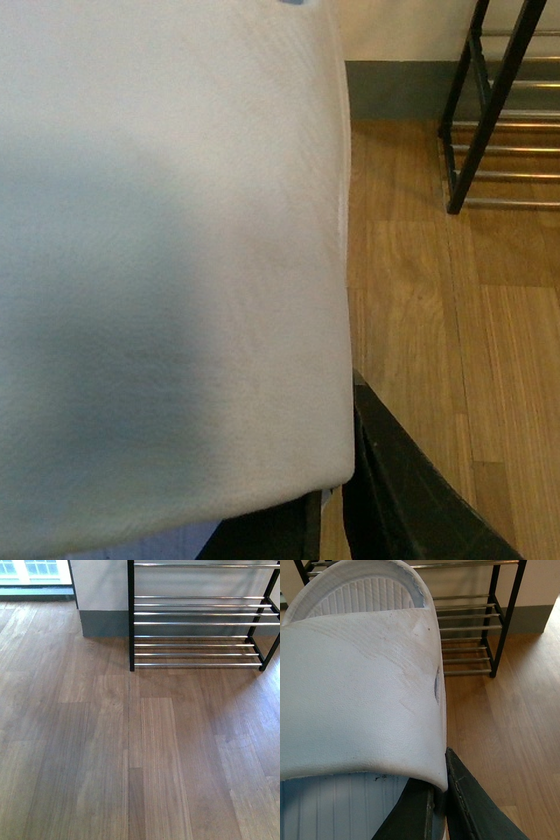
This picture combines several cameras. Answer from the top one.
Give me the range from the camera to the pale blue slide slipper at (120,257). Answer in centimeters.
6.1 centimeters

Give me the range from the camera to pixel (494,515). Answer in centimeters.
48.5 centimeters

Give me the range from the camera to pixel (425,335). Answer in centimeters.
60.2 centimeters

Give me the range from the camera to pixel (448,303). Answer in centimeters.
62.2 centimeters

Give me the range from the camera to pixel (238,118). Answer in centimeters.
6.8 centimeters

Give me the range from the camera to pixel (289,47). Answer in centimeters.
7.5 centimeters

